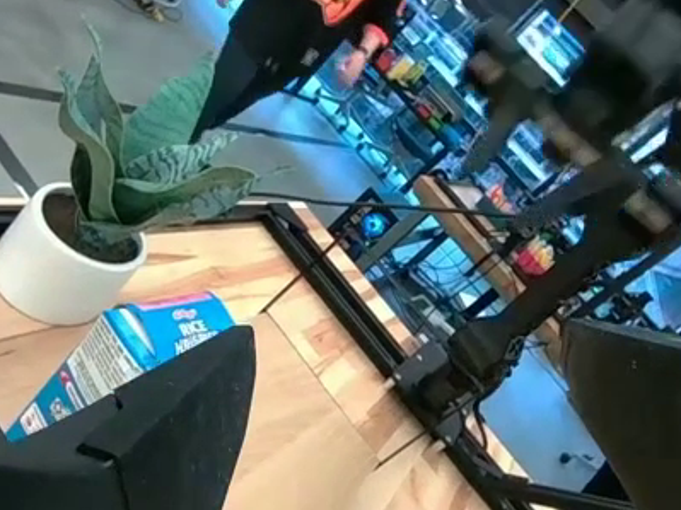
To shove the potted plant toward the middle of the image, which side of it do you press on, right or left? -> Left.
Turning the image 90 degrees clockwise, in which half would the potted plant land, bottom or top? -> Top.
